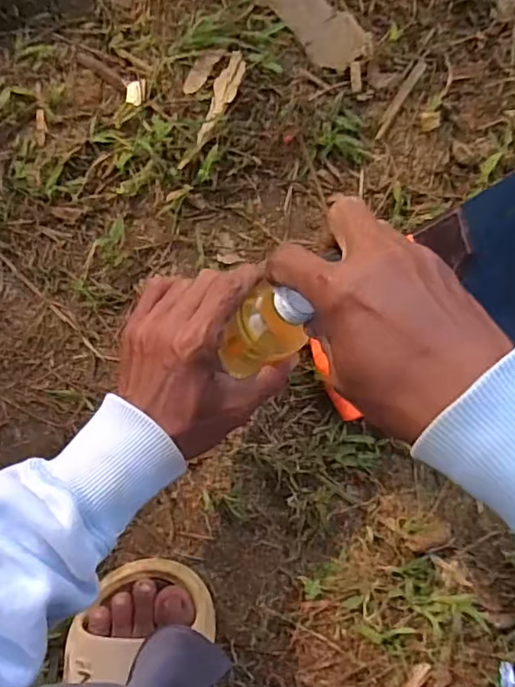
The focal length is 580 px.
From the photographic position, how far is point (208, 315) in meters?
0.34

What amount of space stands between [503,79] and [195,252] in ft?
1.01

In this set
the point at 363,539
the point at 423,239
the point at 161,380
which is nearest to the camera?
the point at 161,380

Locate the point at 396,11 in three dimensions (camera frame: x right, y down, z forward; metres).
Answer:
(0.119, -0.285, 0.522)

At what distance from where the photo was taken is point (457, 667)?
49.2 cm

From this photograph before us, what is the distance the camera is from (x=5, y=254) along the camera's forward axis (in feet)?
1.58

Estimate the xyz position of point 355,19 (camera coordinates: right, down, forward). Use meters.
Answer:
(0.083, -0.276, 0.517)

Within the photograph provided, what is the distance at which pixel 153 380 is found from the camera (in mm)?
353

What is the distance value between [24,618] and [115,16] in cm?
46.6

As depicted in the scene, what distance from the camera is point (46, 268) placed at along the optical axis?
488 millimetres

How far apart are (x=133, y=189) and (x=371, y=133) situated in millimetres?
210

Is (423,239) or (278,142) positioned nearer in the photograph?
(423,239)

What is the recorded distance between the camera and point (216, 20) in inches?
19.79

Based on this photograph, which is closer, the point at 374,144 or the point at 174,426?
the point at 174,426

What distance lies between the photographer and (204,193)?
1.656ft

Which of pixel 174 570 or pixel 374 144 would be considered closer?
pixel 174 570

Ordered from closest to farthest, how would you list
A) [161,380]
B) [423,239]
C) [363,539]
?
1. [161,380]
2. [423,239]
3. [363,539]

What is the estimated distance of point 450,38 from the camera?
0.53m

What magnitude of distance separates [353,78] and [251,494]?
0.36 m

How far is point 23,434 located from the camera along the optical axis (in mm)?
474

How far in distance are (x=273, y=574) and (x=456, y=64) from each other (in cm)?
46.8

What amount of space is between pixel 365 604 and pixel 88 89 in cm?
49.2

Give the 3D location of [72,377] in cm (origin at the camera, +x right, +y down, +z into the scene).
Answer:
(-15.5, 2.9, 48.3)
